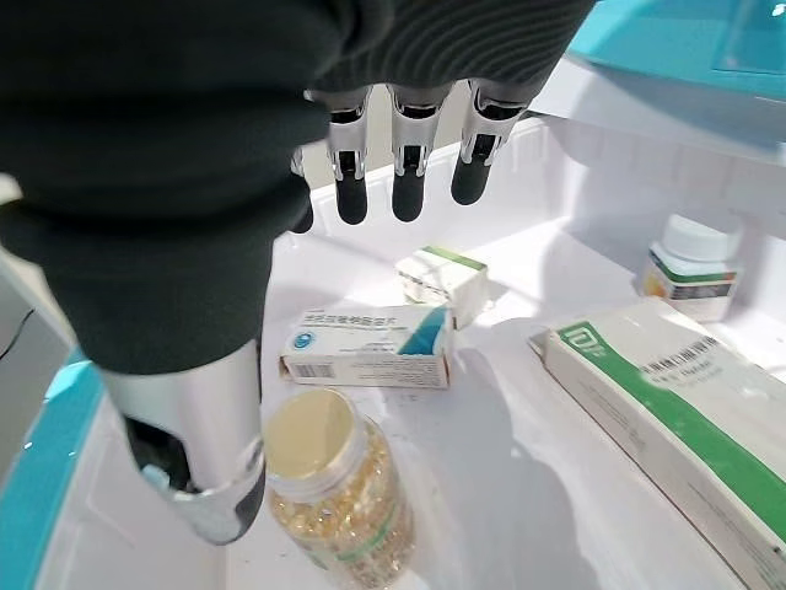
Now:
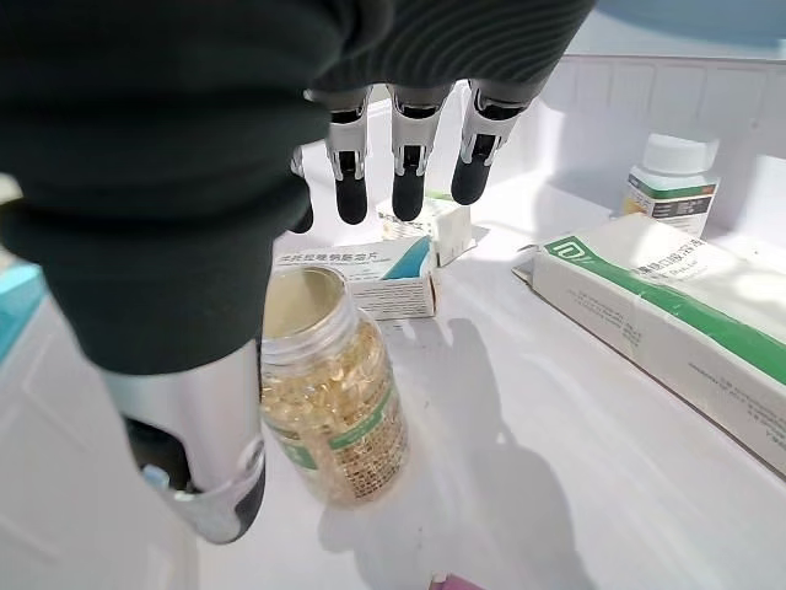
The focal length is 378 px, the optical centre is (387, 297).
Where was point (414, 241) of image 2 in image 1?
[431, 309]
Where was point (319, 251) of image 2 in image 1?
[341, 312]
